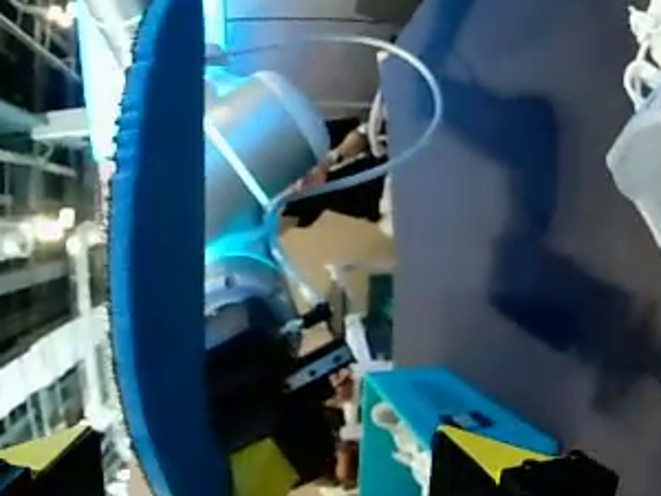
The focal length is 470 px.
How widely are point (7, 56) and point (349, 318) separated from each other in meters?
6.43

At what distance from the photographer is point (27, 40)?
543.3 cm

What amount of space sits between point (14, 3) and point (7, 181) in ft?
9.05

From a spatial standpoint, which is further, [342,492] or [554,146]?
[342,492]

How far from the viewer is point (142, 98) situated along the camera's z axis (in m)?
0.10

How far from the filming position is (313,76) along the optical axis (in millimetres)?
2198

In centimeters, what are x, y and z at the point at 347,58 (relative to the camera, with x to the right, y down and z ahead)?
(10.2, -94.3, 219.7)

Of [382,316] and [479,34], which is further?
[382,316]

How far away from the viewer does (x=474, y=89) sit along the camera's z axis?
0.62m

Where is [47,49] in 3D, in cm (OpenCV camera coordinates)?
(-434.4, -320.6, 587.9)

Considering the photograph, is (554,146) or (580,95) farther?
(554,146)

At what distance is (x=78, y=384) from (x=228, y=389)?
25.284 ft

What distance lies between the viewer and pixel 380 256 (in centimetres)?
244.4

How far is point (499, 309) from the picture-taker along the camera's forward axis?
581mm

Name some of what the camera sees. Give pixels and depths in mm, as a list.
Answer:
- thin oval insole (157, 270): 108 mm

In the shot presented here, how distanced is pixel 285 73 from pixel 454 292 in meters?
1.77

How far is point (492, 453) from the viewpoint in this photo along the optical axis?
0.09 metres

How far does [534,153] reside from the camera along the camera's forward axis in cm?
48.6
